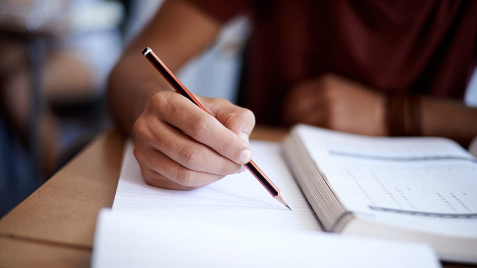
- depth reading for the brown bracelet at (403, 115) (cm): 67
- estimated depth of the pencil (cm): 47
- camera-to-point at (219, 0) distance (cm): 77
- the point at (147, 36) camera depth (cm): 75
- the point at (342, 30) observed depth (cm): 77
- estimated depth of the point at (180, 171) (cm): 45
